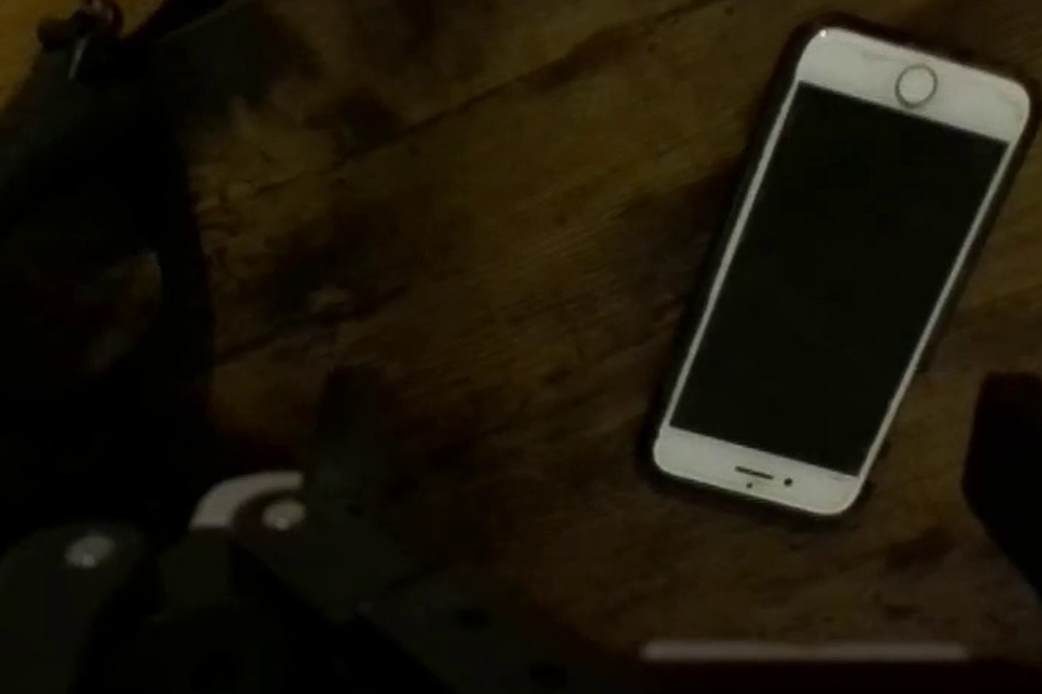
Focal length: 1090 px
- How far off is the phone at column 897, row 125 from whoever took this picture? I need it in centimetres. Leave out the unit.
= 29.1
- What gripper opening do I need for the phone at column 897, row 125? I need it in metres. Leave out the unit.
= 0.067
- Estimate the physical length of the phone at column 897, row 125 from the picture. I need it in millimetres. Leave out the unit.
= 136
